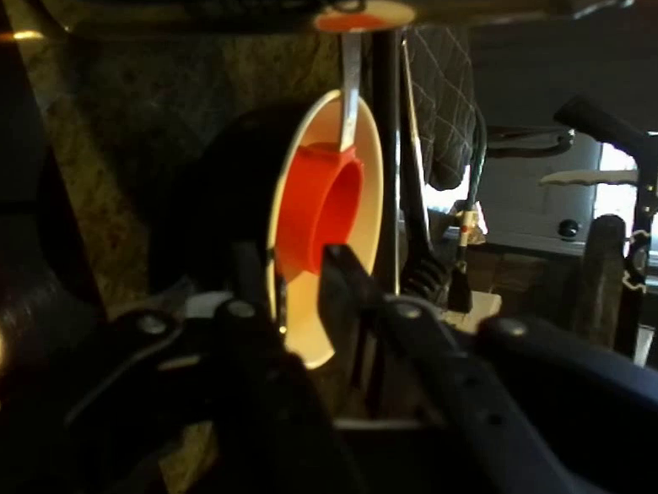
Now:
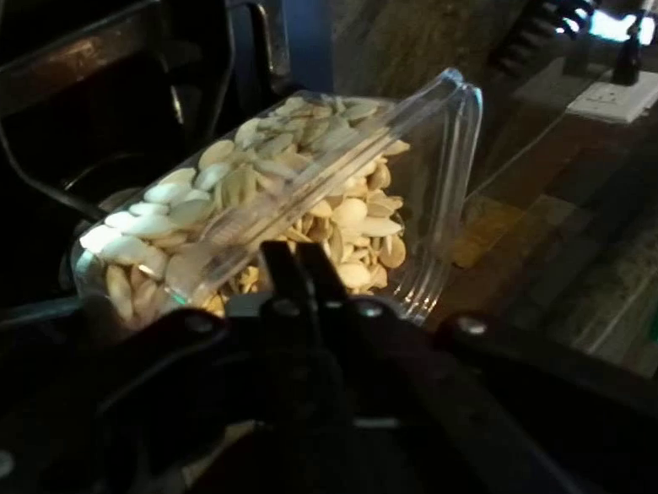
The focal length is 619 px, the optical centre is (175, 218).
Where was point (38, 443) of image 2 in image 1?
on the gripper
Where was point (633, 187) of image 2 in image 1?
hidden
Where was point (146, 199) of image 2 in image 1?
out of view
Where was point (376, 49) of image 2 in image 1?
hidden
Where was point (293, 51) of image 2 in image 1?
out of view
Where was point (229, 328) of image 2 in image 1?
on the gripper
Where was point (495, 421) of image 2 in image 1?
on the gripper
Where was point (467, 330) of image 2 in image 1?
on the gripper
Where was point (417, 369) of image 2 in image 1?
on the gripper
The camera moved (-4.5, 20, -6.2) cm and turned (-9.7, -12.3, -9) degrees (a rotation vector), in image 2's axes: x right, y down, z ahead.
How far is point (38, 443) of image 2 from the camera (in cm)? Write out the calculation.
In image 1: it moves with the camera, so can't triangulate
Depth by eye ≈ 8.9 cm
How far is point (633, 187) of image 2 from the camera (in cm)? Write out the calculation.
In image 1: hidden, so can't triangulate
Depth by eye ≈ 55.8 cm
